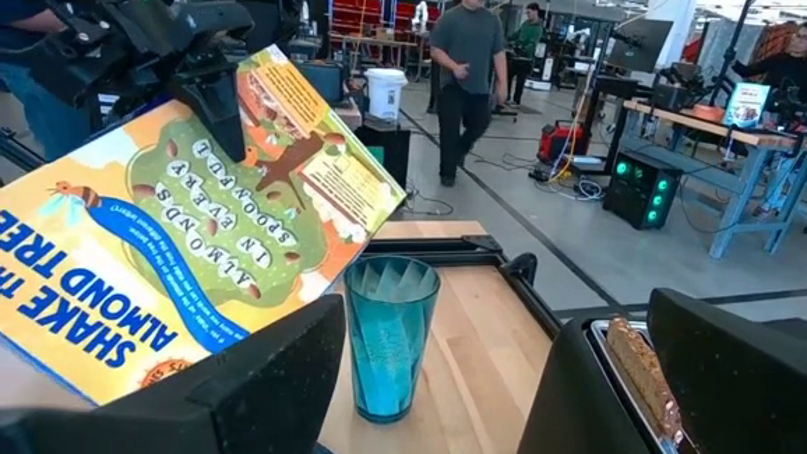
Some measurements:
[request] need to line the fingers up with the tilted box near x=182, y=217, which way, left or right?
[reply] Compared with the jaws, the tilted box near x=182, y=217 is off to the left.
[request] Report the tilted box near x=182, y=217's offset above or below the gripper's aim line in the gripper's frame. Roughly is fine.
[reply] In gripper coordinates, the vertical correction needed to align with the tilted box near x=182, y=217 is 0.05 m down.
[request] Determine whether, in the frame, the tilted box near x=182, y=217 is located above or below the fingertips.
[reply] The tilted box near x=182, y=217 appears above the fingertips in the frame.
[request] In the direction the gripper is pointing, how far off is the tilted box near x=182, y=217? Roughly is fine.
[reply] Along the gripper's pointing direction, the tilted box near x=182, y=217 lies ahead of the fingertips by 0.23 m.
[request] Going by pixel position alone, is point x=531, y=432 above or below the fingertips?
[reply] In the photo, point x=531, y=432 is below the fingertips.
